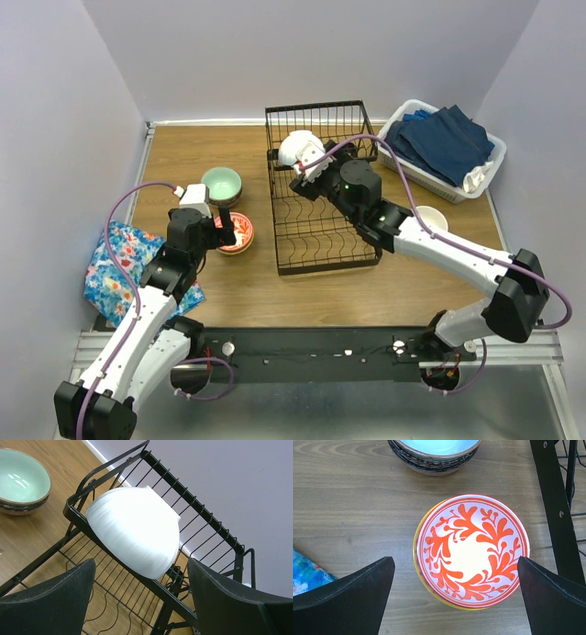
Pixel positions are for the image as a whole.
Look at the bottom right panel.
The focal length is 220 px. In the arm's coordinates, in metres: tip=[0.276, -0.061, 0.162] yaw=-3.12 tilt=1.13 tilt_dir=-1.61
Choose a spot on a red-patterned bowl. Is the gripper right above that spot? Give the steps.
Red-patterned bowl: at (471, 552)
Going straight down, the gripper lands at: (446, 573)
Error right in the picture ≈ 0.031 m
Error up in the picture ≈ 0.026 m
Picture right, in the arm's axes = (cos(yaw), sin(yaw)) = (cos(-3.12), sin(-3.12)) = (-1.000, -0.022)
Picture up, in the arm's axes = (-sin(yaw), cos(yaw)) = (0.022, -1.000)
Move = error right × picture right + error up × picture up = 0.031 × (-1.000, -0.022) + 0.026 × (0.022, -1.000) = (-0.030, -0.027) m
Target = tip + move = (0.276, -0.061) + (-0.030, -0.027) = (0.246, -0.088) m
Distance to move = √((-0.030)² + (-0.027)²) = 0.040 m
Lined up (within 0.02 m)? 0.040 ≥ 0.02, so no
